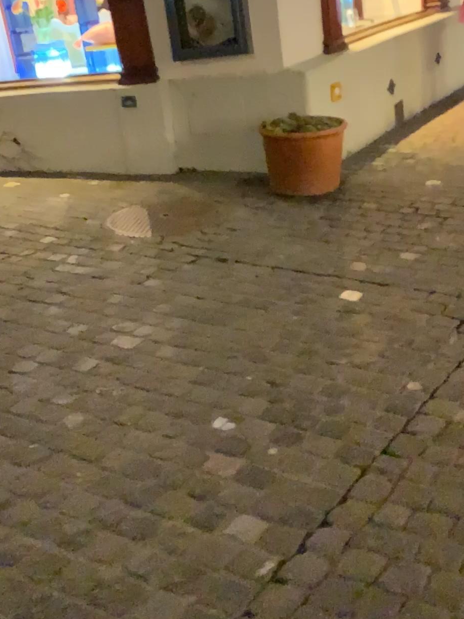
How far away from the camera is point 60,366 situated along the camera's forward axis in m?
2.95

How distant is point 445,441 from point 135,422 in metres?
0.95

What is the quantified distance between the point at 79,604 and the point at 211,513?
1.36ft

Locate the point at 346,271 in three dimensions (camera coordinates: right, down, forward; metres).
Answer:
(0.51, -0.17, 3.53)

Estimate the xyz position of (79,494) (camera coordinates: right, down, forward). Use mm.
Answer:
(-424, 511, 2233)

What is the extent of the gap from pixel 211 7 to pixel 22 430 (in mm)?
3246

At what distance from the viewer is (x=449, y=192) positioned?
14.7 feet

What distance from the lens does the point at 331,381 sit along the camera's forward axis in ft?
8.87

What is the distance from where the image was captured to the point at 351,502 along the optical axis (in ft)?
6.94

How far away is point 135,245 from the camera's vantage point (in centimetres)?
411

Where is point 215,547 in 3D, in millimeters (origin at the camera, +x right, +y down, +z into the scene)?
(-42, 582, 2000)

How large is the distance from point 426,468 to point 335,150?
2786mm

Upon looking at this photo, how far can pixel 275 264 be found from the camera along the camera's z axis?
12.1 feet

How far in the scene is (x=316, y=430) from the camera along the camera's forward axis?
2.44 m

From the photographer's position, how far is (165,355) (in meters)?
2.95

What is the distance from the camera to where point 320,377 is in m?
2.73
